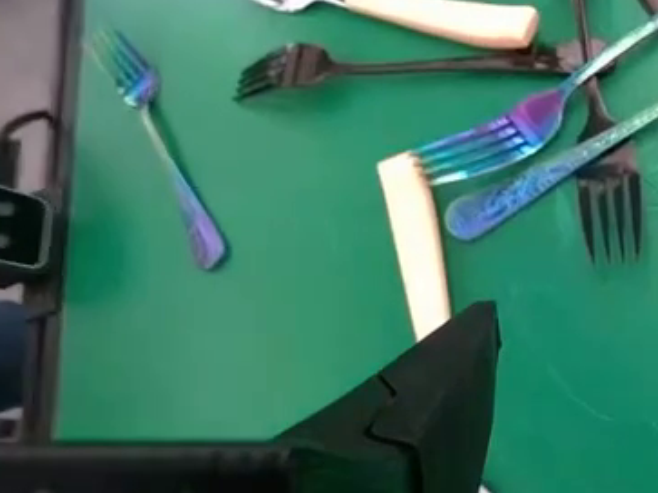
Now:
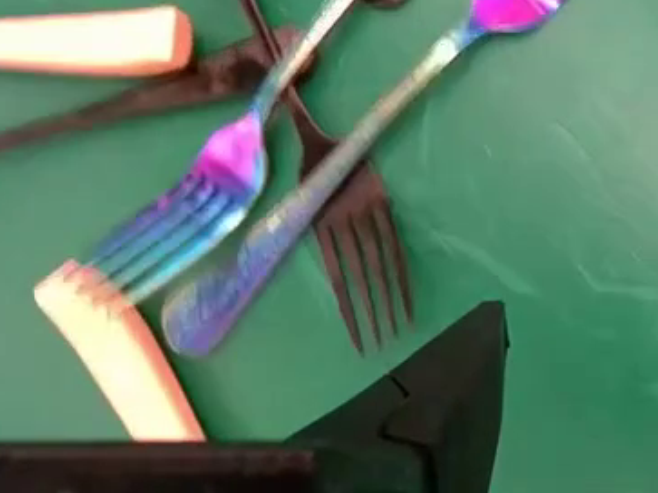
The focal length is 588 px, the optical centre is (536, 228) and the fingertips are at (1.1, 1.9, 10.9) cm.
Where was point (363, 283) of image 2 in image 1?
[604, 222]
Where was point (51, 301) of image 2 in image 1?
[387, 170]
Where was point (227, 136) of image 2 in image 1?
[538, 99]
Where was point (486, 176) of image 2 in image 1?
out of view
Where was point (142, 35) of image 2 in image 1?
[507, 20]
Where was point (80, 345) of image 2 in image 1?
[391, 203]
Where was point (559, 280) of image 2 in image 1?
out of view
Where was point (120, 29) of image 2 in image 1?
[493, 14]
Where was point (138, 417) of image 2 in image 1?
[413, 263]
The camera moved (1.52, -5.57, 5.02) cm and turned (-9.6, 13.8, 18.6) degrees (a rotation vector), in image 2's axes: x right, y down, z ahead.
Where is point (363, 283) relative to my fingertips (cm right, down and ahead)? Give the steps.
Same point in image 1: (604, 222)
Lens distortion: small
With the camera's turn undone = (604, 222) rotated by (9.6, -13.8, -18.6) degrees = (442, 125)
Parallax in y = 125 − 283 = -158 px
Pixels from centre = 125 − 228 = -103 px
Depth = (focal length × move down − pixels from centre × move ahead) ÷ parallax = (588 × (-5.57) − (-103) × 5.02) ÷ (-158) = (-3275.16 − (-517.06)) ÷ (-158) = -2758.1 ÷ (-158) = 17.5 cm
Right of the camera = (x − centre x) × depth ÷ focal length = (363 − 536) × 17.5 ÷ 588 = -5.1 cm
Down from the camera = (y − centre y) × depth ÷ focal length = (283 − 228) × 17.5 ÷ 588 = 1.6 cm
From the fingertips = (right, down, depth) − fingertips = (-5.1, 1.6, 17.5) − (1.1, 1.9, 10.9) = (-6.2, -0.3, 6.6) cm
Would the fingertips close on that exact spot? no
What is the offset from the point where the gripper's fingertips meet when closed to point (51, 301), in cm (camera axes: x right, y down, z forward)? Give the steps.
Same point in image 1: (387, 170)
Lens distortion: small
With the camera's turn undone = (387, 170) rotated by (9.6, -13.8, -18.6) degrees = (189, 141)
Parallax in y = 141 − 301 = -160 px
Pixels from centre = 141 − 228 = -87 px
Depth = (focal length × move down − pixels from centre × move ahead) ÷ parallax = (588 × (-5.57) − (-87) × 5.02) ÷ (-160) = (-3275.16 − (-436.74)) ÷ (-160) = -2838.42 ÷ (-160) = 17.7 cm
Right of the camera ≈ -14.8 cm
Down from the camera ≈ 2.3 cm
From the fingertips = (right, down, depth) − fingertips = (-14.8, 2.3, 17.7) − (1.1, 1.9, 10.9) = (-15.9, 0.4, 6.8) cm
Would the fingertips close on that exact spot? no
